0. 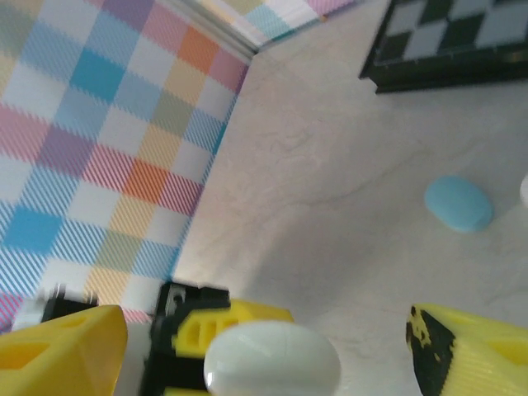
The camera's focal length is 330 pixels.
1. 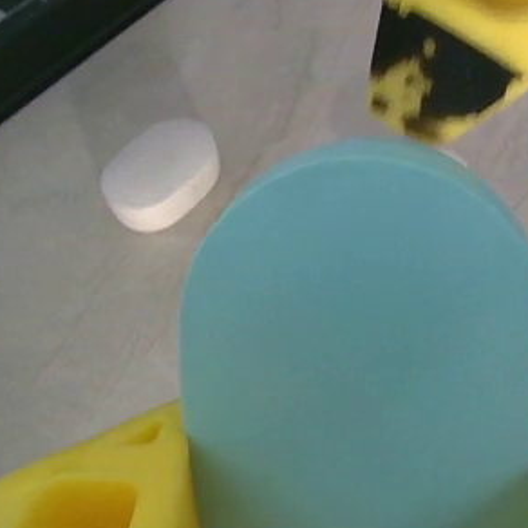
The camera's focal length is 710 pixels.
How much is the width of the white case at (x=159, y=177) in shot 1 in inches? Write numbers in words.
Two inches.
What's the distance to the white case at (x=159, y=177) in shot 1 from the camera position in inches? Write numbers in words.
Thirteen inches.
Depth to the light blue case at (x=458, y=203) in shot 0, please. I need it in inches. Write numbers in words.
Twelve inches.
